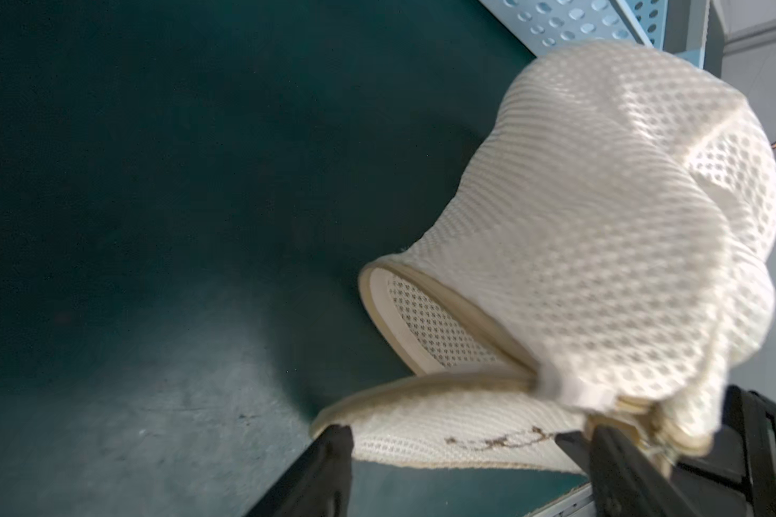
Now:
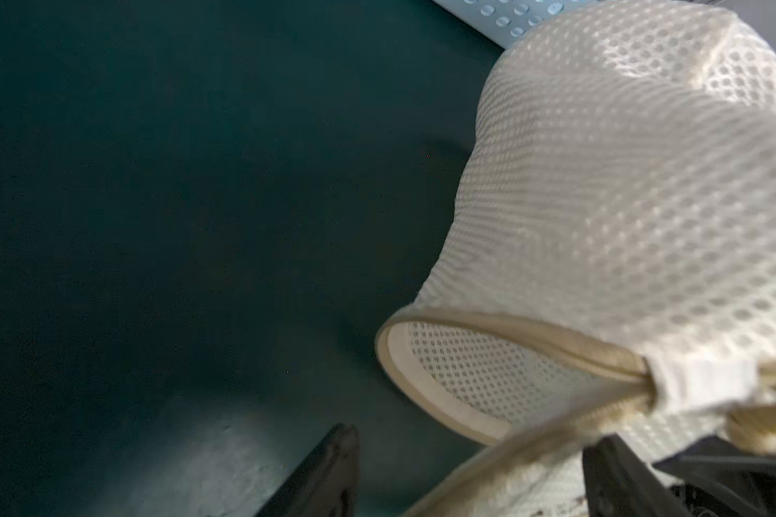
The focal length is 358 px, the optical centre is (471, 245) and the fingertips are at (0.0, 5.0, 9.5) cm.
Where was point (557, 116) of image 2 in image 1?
[561, 145]
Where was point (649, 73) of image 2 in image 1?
[656, 128]
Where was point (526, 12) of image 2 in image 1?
[570, 39]
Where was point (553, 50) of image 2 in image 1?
[581, 76]
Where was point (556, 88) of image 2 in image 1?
[568, 119]
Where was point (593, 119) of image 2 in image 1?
[586, 161]
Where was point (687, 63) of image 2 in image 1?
[691, 130]
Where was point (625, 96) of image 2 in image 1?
[618, 150]
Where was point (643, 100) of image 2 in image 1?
[630, 161]
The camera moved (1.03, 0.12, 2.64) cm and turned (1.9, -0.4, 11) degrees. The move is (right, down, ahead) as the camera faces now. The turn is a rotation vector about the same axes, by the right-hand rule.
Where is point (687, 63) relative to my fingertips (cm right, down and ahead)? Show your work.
In image 1: (691, 130)
Lens distortion: small
With the camera's turn undone = (691, 130) rotated by (-1.9, 0.4, -11) degrees = (667, 103)
Disparity in y = 103 - 63 = 40 px
Pixels from centre = 103 - 245 = -142 px
Depth = (focal length * move down - pixels from centre * move ahead) / disparity = (358 * 0.12 - (-142) * 2.64) / 40 = (42.96 - (-374.88)) / 40 = 417.84 / 40 = 10.4 cm
Right of the camera: about 6.3 cm
Down from the camera: about -4.9 cm
From the fingertips = (right, down, depth) - fingertips = (6.3, -4.9, 10.4) - (0.0, 5.0, 9.5) = (6.3, -9.9, 0.9) cm
Would closing now pinch that exact spot? no
